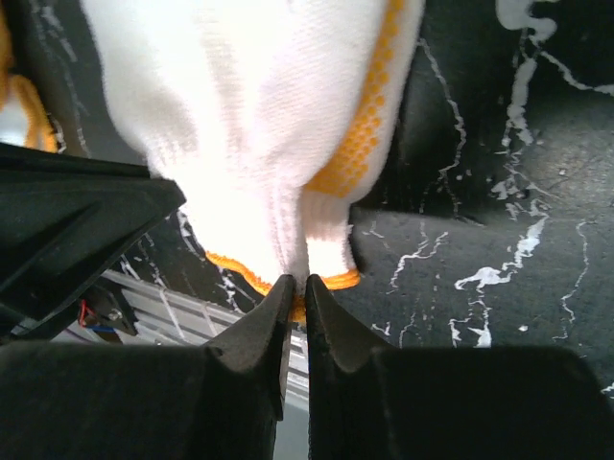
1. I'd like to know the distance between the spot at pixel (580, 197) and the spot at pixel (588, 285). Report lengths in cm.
3.7 cm
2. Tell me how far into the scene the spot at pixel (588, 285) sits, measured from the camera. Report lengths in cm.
13.7 cm
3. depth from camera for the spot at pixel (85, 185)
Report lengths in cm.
14.6 cm
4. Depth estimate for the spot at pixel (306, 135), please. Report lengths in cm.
12.4 cm
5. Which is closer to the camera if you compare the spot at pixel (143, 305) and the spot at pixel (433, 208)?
the spot at pixel (433, 208)
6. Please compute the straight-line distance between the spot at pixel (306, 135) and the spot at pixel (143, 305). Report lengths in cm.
29.4 cm
